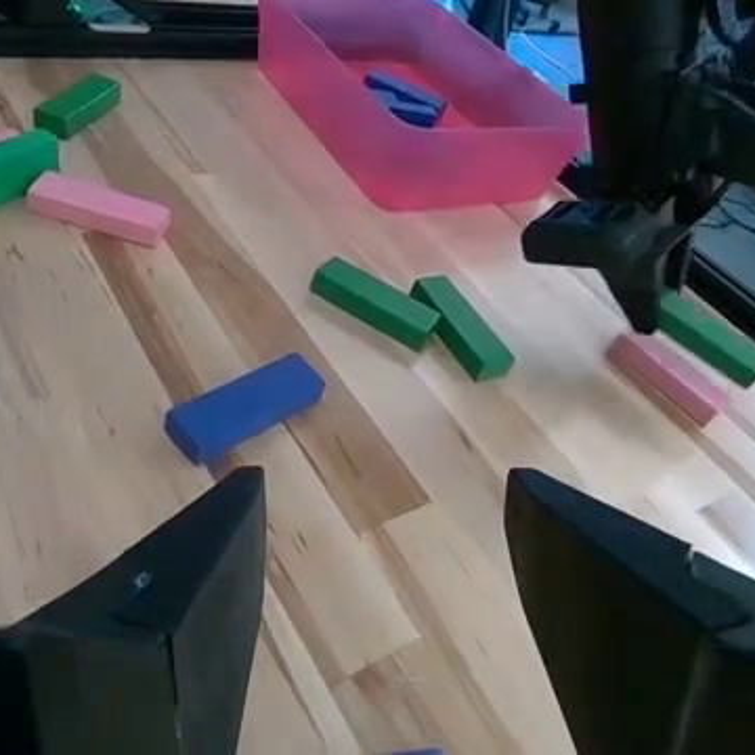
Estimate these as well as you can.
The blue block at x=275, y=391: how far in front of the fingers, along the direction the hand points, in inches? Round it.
About 8 inches.
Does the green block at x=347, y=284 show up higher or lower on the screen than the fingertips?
Higher.
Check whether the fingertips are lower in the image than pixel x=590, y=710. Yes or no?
No.
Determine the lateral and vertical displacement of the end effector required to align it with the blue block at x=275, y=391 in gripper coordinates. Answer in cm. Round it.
4 centimeters left / 6 centimeters down.
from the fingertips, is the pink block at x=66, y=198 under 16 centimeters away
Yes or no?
No.
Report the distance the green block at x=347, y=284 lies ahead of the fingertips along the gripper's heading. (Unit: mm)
About 287 millimeters.
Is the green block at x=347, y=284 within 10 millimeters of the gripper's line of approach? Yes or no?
No.
